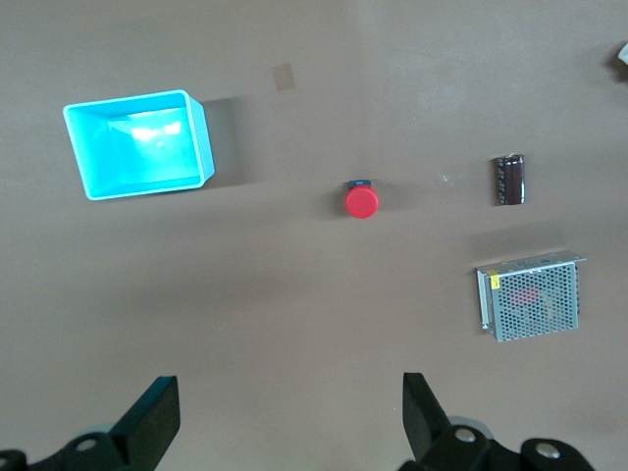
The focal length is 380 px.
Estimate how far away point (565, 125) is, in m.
0.482
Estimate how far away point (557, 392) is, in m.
0.583
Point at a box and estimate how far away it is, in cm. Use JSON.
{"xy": [137, 144], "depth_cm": 50.1}
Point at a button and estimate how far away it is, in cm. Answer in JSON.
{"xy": [362, 200], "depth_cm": 44.4}
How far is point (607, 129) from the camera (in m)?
0.482
